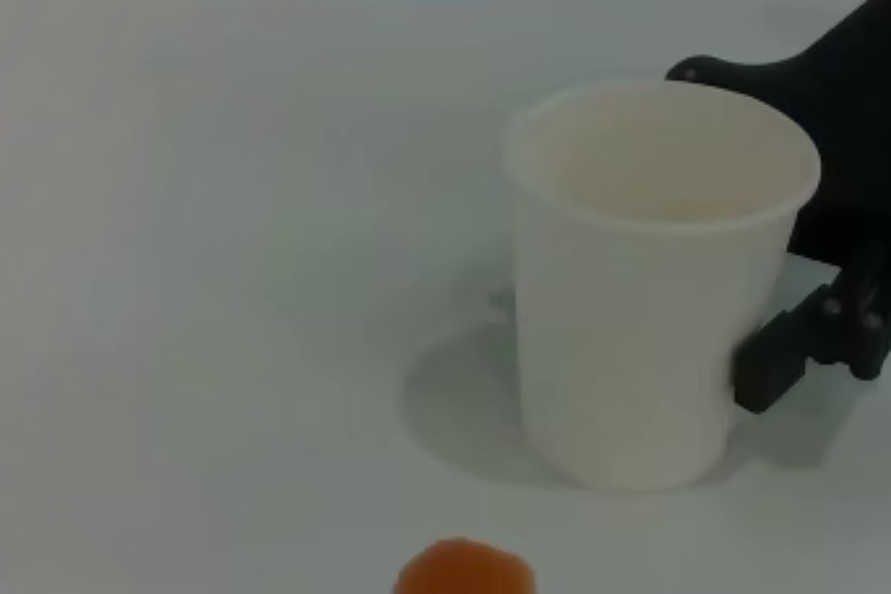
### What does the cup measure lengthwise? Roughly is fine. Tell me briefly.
Roughly 4 inches.

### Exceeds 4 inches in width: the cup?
No

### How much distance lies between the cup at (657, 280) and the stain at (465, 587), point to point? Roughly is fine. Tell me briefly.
Looks like 3 inches.

